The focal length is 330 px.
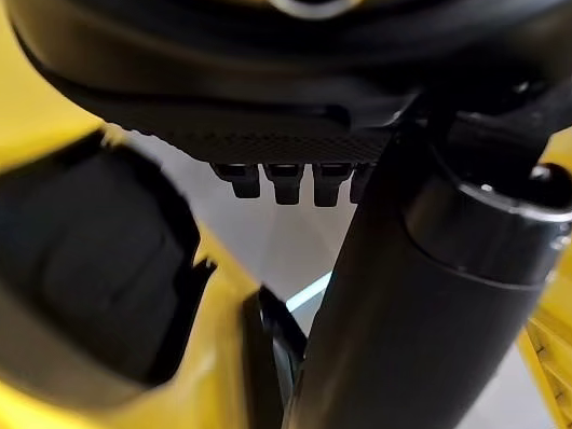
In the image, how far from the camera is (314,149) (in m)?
0.075

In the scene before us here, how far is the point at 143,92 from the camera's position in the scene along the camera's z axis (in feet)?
0.217

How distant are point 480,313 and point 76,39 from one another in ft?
0.296

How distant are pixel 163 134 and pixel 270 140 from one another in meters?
0.025

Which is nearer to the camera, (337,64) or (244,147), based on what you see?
(337,64)

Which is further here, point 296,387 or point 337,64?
point 296,387

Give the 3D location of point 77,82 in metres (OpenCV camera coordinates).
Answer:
(-0.040, -0.026, 0.067)

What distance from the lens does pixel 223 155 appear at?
8.3 cm

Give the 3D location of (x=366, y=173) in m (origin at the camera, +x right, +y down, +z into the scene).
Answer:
(0.021, -0.011, 0.083)

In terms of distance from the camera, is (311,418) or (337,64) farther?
(311,418)

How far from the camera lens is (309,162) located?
8.1 cm

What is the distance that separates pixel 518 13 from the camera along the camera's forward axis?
4.8cm

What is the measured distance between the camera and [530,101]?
0.054m

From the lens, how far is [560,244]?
0.057m

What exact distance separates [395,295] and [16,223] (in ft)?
0.712

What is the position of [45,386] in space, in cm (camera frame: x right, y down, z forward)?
(-10.4, 7.5, 14.6)

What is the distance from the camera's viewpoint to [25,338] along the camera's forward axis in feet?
0.513

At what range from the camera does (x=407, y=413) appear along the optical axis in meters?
0.073

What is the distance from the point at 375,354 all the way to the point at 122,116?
0.254ft

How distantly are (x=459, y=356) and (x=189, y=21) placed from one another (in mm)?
82

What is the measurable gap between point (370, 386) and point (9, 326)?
0.163 meters
